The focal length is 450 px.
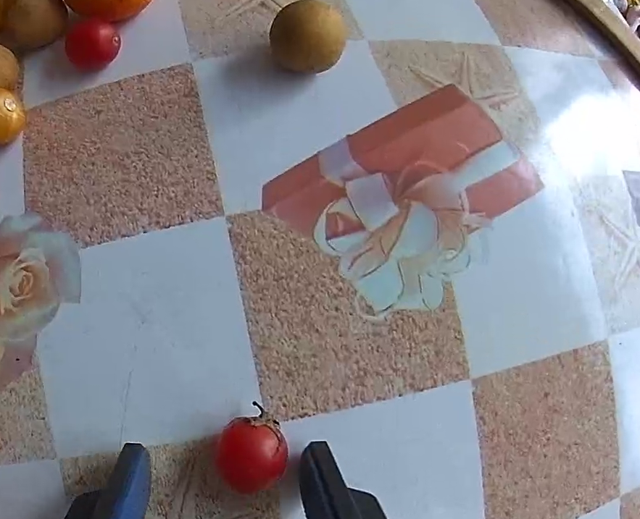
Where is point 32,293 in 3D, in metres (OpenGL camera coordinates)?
(-0.090, -0.008, -0.119)

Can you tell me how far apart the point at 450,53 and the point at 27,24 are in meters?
0.163

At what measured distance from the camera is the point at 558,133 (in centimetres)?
16.5

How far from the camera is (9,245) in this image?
0.401ft

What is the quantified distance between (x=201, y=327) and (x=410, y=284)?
6.5cm

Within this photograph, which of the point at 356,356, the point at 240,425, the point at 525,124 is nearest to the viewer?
the point at 240,425

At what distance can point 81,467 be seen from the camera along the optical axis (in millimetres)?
109

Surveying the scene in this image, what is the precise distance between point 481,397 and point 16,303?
15.3 centimetres

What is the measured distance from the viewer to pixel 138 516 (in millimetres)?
87

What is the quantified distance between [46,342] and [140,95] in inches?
3.57

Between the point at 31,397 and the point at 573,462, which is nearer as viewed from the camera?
the point at 31,397

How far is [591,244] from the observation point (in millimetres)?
154

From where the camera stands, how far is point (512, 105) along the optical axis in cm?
16.4

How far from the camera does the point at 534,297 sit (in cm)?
14.4

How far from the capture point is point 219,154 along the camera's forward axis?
139mm

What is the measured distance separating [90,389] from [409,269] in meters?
0.104

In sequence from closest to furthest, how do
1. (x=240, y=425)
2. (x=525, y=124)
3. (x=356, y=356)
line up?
(x=240, y=425) → (x=356, y=356) → (x=525, y=124)

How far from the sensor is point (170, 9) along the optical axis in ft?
0.507

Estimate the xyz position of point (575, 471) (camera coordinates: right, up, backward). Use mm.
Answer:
(99, -69, -132)

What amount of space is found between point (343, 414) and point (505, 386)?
0.185 ft

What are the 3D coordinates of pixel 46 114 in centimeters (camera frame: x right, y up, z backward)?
(-9.5, 5.9, -13.6)

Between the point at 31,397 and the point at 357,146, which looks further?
the point at 357,146

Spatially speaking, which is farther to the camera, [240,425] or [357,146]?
[357,146]
